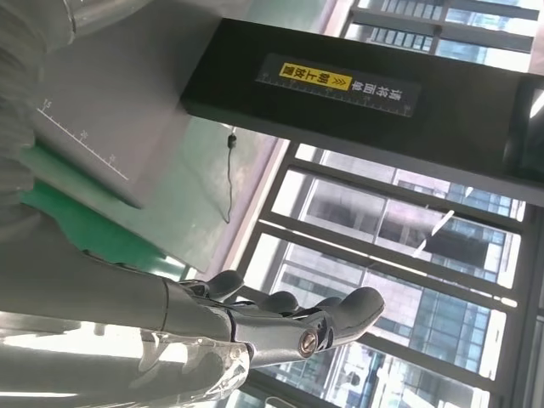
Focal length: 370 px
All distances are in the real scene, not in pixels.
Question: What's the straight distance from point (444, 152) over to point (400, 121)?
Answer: ~54 millimeters

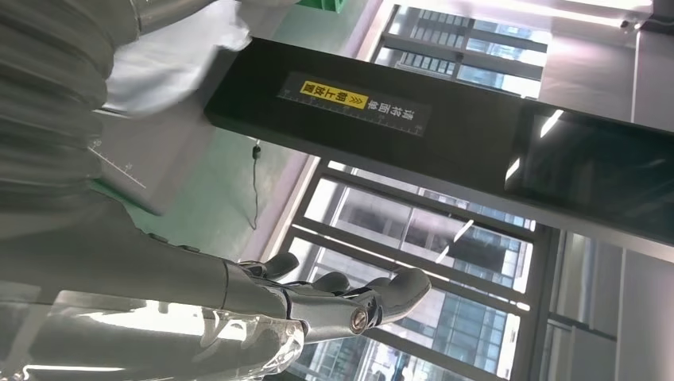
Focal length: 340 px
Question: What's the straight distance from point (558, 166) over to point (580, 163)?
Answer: ~22 millimeters

